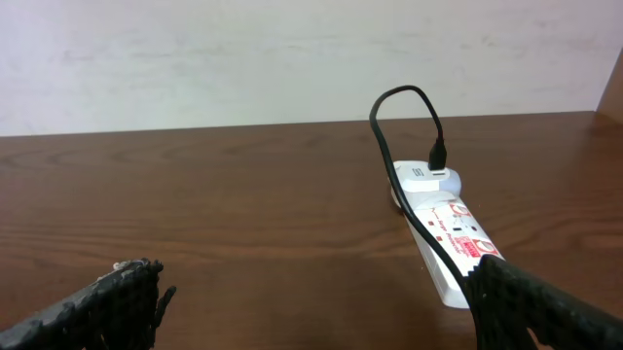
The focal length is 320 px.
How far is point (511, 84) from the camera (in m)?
0.574
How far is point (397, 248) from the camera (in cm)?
32.8
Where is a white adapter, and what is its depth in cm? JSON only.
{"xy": [431, 188], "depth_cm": 32.6}
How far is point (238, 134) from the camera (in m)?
0.589
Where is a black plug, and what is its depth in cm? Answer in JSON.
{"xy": [438, 152], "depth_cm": 33.9}
